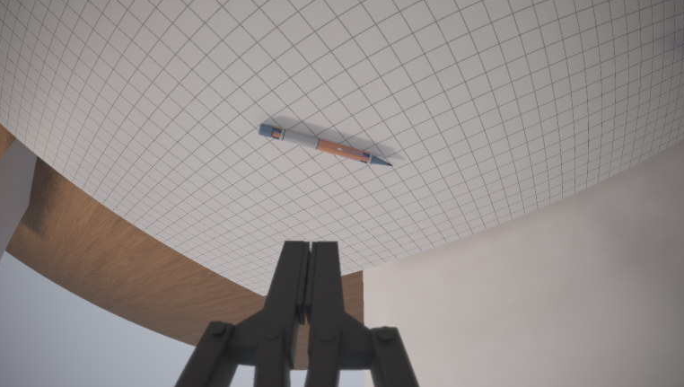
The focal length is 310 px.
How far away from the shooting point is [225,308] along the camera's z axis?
236.8 centimetres

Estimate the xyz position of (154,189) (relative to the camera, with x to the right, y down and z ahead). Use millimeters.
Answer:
(-178, -4, 254)

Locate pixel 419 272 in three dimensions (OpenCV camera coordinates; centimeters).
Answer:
(18.0, 18.2, 67.4)

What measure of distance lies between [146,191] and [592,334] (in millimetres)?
697

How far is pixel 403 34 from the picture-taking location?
0.153 metres

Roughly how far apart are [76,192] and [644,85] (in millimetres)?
1995

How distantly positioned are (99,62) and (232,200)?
16.5cm

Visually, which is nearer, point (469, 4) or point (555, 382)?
point (469, 4)

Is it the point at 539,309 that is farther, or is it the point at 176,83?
the point at 539,309

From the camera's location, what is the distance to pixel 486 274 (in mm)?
576

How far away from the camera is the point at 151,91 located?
0.574 ft

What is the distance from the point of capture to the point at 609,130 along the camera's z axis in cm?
19.0

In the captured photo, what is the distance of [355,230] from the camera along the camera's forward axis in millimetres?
298

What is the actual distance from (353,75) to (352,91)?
0.43 inches

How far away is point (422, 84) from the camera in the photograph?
0.583 feet

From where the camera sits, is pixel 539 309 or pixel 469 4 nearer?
pixel 469 4

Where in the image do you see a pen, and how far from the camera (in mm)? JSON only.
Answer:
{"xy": [320, 145], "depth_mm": 207}

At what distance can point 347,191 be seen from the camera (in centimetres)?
25.5
